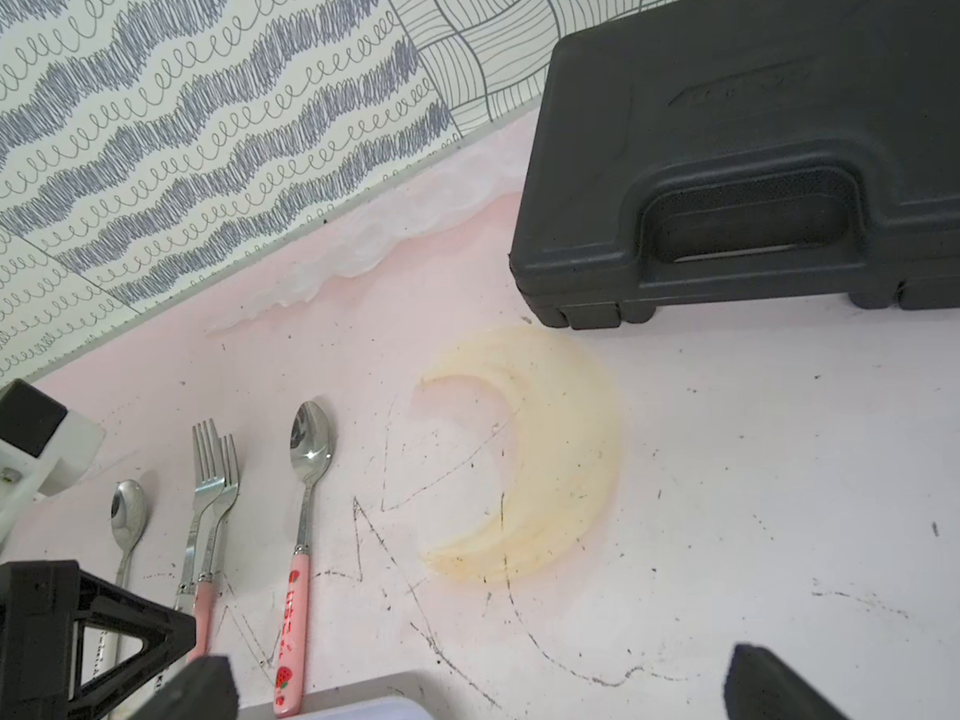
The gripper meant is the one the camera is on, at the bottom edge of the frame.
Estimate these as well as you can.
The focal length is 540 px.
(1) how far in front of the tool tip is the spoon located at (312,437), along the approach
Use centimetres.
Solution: Roughly 25 centimetres
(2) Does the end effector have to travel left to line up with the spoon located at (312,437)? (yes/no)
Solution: Yes
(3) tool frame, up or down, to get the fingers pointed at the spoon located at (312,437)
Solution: Down
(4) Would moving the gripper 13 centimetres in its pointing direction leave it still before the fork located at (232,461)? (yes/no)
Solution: Yes
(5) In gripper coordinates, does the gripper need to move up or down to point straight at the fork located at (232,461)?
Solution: Down
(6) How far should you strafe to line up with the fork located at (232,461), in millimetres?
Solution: Left by 188 millimetres
